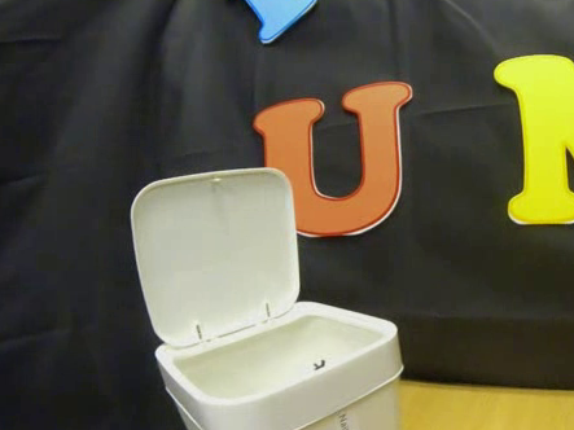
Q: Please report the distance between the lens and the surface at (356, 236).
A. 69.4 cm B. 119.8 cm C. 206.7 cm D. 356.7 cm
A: A
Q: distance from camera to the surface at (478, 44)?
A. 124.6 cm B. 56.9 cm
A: B
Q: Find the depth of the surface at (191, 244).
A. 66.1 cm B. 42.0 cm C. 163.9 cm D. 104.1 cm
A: B
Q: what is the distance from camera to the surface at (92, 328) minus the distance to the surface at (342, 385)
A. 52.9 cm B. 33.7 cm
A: A
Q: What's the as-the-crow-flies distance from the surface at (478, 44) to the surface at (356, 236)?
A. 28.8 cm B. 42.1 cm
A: B
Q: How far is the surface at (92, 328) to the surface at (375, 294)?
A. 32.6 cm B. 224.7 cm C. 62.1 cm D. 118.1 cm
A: C
